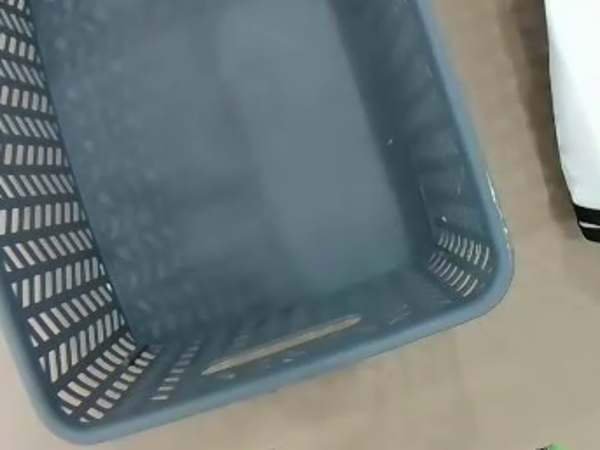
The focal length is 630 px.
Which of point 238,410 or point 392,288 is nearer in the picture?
point 392,288

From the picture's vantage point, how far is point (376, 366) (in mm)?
385

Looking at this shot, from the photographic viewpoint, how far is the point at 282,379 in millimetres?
260

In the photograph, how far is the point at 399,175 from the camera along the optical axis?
1.227 feet

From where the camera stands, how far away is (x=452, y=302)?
0.27 metres

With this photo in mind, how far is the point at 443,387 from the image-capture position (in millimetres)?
384

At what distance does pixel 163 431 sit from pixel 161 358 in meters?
0.07

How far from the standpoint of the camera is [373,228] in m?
0.38

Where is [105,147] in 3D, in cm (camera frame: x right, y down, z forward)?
(-12.2, -4.9, 38.2)

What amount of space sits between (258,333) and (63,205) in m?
0.14

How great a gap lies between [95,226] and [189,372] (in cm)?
12.7

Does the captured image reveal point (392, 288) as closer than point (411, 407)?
Yes

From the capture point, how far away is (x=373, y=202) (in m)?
0.38

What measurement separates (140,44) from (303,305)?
189 mm

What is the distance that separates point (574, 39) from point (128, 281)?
29.6 cm

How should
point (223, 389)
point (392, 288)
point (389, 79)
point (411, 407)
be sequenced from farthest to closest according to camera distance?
point (411, 407)
point (389, 79)
point (392, 288)
point (223, 389)

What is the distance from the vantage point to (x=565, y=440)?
0.38 meters

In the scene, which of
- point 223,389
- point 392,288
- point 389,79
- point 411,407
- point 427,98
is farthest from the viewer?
point 411,407

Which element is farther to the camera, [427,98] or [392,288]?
[392,288]

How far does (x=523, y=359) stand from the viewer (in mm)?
380

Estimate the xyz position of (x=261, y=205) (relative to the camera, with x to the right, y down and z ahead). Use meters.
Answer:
(-0.023, -0.012, 0.379)

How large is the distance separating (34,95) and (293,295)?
200mm

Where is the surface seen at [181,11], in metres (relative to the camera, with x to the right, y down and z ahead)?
(-0.076, -0.132, 0.374)
